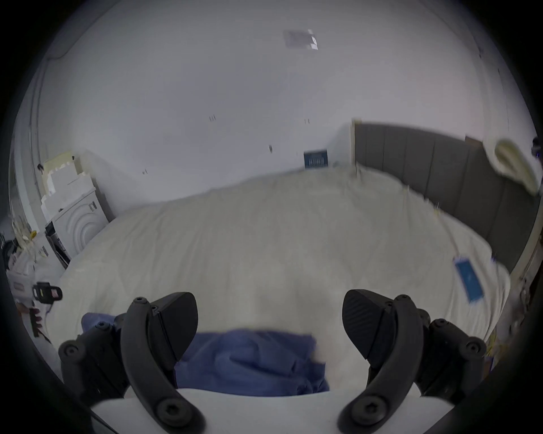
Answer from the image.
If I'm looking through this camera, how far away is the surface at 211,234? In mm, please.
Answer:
Approximately 544 millimeters.
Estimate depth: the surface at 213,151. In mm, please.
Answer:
Approximately 968 millimeters.
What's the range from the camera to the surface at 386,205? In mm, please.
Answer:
Approximately 508 millimeters.
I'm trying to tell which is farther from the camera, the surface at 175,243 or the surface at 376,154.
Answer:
The surface at 376,154.
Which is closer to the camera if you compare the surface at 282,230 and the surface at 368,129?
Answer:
The surface at 282,230.
